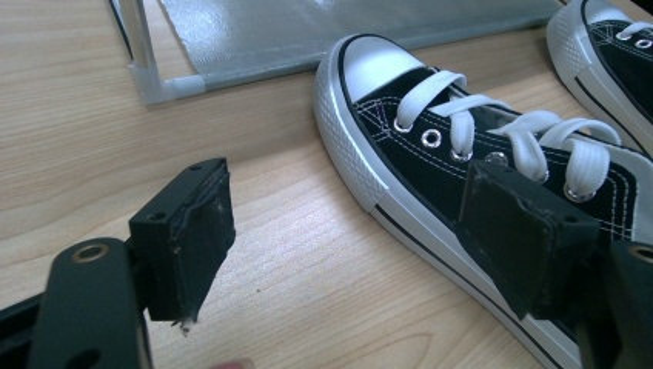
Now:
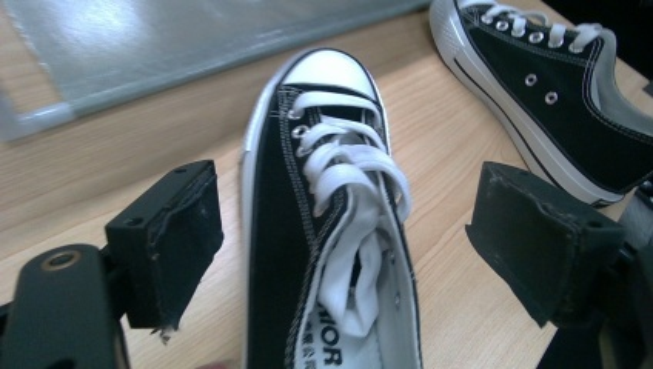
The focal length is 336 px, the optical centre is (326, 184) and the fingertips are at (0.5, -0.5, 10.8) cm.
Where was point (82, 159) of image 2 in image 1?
[208, 129]
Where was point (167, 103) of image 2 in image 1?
[285, 88]
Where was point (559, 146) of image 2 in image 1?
out of view
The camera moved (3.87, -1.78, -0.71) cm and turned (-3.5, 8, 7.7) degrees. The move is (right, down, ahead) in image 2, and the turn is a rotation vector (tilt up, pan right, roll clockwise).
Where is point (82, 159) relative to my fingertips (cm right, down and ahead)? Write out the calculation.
In image 1: (208, 129)
Lens distortion: small
Without the rotation = (208, 129) rotated by (3.5, -8, -7.7) degrees = (142, 124)
Shift in x = 142 − 82 = 60 px
Pixels from centre = 142 − 326 = -184 px
Depth = (focal length × move right − pixels from centre × move ahead) ÷ shift = (336 × 3.87 − (-184) × (-0.71)) ÷ 60 = (1300.32 − 130.64) ÷ 60 = 1169.68 ÷ 60 = 19.5 cm
Right of the camera ≈ -14.4 cm
Down from the camera ≈ -1.5 cm
Offset = (right, down, depth) − fingertips = (-14.4, -1.5, 19.5) − (0.5, -0.5, 10.8) = (-14.9, -1.0, 8.7) cm
Between the fingers? no
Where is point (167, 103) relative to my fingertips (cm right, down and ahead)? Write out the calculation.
In image 1: (285, 88)
Lens distortion: small
Without the rotation = (285, 88) rotated by (3.5, -8, -7.7) degrees = (220, 72)
Shift in x = 220 − 167 = 53 px
Pixels from centre = 220 − 326 = -106 px
Depth = (focal length × move right − pixels from centre × move ahead) ÷ shift = (336 × 3.87 − (-106) × (-0.71)) ÷ 53 = (1300.32 − 75.26) ÷ 53 = 1225.06 ÷ 53 = 23.1 cm
Right of the camera = (x − centre x) × depth ÷ focal length = (167 − 326) × 23.1 ÷ 336 = -10.9 cm
Down from the camera = (y − centre y) × depth ÷ focal length = (103 − 184) × 23.1 ÷ 336 = -5.6 cm
Offset = (right, down, depth) − fingertips = (-10.9, -5.6, 23.1) − (0.5, -0.5, 10.8) = (-11.4, -5.1, 12.3) cm
Between the fingers? no
